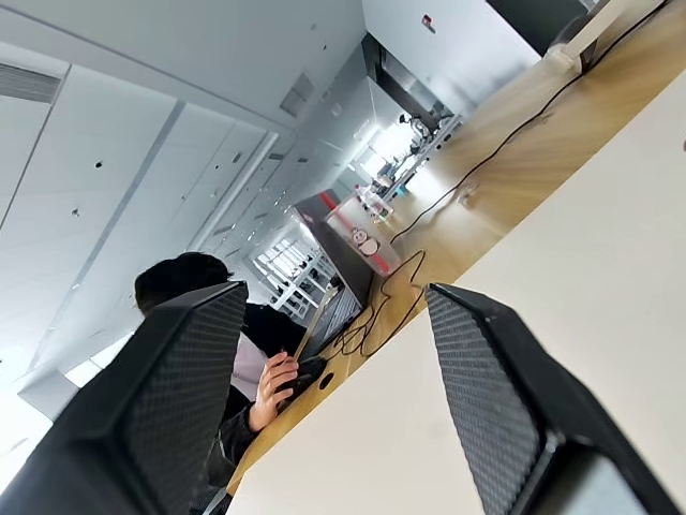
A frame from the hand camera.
Between the surface at <294, 400> and the surface at <523, 350>, which is further from where the shot was taken?
The surface at <294, 400>
Quick one: how much further out is the surface at <17, 102> than the surface at <360, 297>?
88.3 centimeters
What's the depth of the surface at <374, 278> in this frame?
77.2 centimeters
Can you measure the surface at <17, 102> to the surface at <523, 350>?
236.6 centimeters
Find the depth of the surface at <455, 414>.
8.5 centimeters
What's the z-distance of the surface at <369, 241> from the camera?
65.2 centimeters
How distant is the surface at <369, 241> from the surface at <455, 414>?
57.7 centimeters
Please determine how far apart the surface at <294, 400> and the surface at <360, 297> are.
24.5 centimeters
